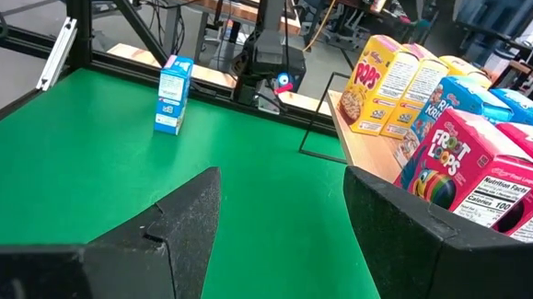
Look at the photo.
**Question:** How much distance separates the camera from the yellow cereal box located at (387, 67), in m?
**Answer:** It's 0.393 meters away.

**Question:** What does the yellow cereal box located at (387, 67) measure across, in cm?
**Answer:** 8.2 centimeters or so.

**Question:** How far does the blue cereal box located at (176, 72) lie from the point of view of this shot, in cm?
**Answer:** 48.1 centimeters.

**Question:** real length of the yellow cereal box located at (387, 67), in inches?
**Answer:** 5.2 inches.

